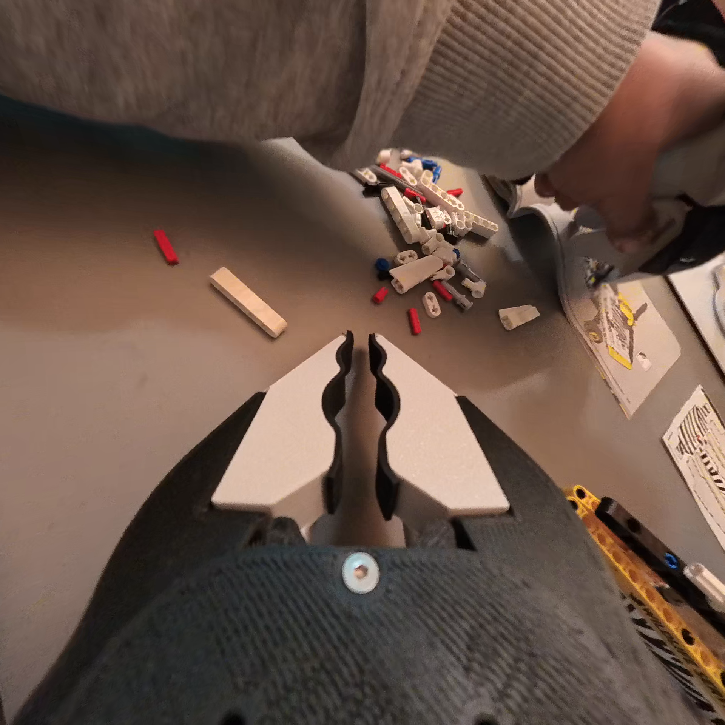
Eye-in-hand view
Compute the depth difference, the red pin seen at (165, 246) minus the spot at (475, 16). (in cm)
about 4.7 cm
Judge whether the long white tile seen at (247, 300) lies more than 28 cm away from the camera. Yes or no?
no
The grey sleeve seen at (274, 59) — depth (cm)?
about 9.7 cm
Depth-wise, which is further back, the spot at (75, 610) or the spot at (646, 641)?
the spot at (646, 641)
